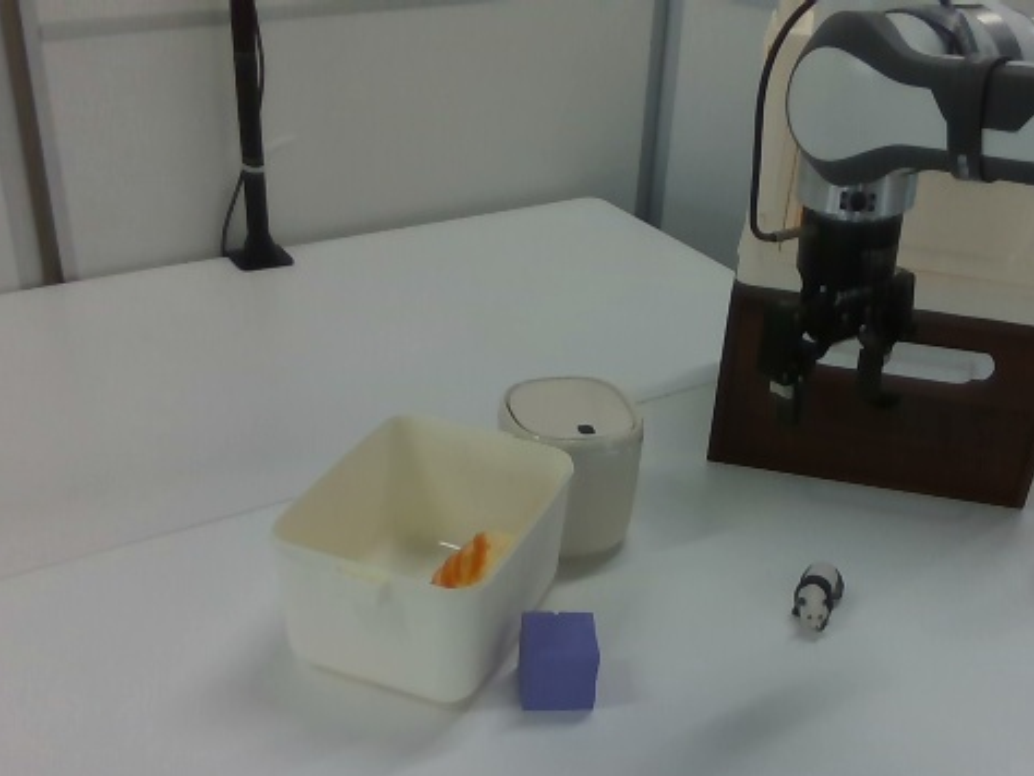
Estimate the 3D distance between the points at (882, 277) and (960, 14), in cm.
20.7
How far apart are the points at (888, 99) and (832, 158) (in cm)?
5.6
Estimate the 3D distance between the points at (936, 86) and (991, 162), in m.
0.054
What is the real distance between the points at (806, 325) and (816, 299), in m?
0.032
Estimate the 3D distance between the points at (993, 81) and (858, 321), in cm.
31.8
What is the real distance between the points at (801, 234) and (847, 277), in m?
0.049
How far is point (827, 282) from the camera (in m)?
0.977
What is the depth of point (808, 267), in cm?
98.4
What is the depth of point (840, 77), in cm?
78.2
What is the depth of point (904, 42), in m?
0.775
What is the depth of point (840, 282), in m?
0.973
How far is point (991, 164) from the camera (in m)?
0.734
